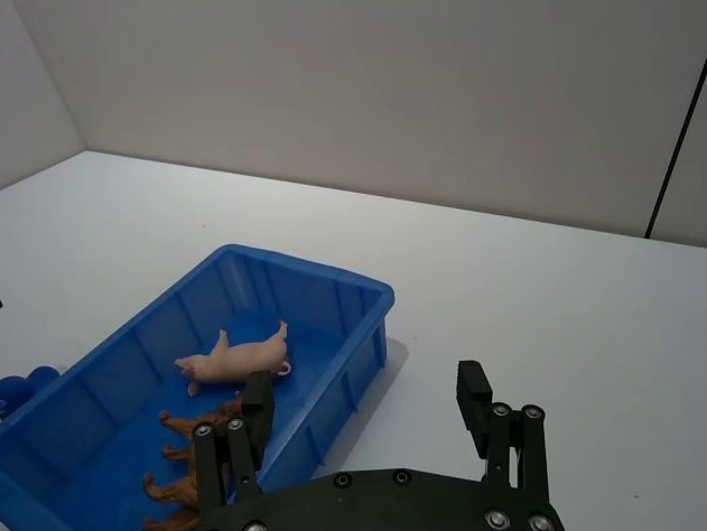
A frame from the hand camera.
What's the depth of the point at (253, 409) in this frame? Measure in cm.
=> The point at (253, 409) sits about 15.6 cm away.
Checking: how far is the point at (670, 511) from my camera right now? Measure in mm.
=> Roughly 257 mm from the viewpoint.
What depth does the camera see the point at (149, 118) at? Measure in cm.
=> I'd say 74.4 cm.
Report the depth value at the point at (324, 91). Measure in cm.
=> Somewhere near 55.1 cm.
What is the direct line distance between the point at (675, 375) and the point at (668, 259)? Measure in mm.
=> Around 148 mm.
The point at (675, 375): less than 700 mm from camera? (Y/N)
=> Y.
